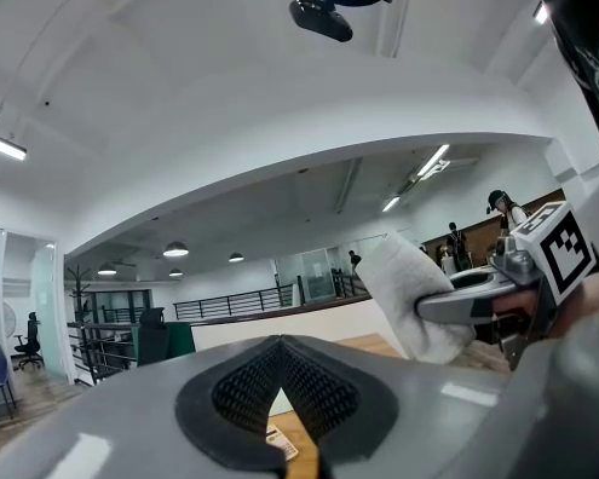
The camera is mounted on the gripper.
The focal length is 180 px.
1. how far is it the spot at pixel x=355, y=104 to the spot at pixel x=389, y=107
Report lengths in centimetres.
Best guess: 31.7 centimetres.
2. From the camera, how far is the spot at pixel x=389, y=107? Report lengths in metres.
I'd estimate 1.412 metres.
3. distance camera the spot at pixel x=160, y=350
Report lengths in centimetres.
Its depth is about 101.1 centimetres.
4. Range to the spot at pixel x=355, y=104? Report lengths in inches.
56.8 inches, roughly.
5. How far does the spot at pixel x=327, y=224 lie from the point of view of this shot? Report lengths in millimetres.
It's roughly 5459 millimetres from the lens.
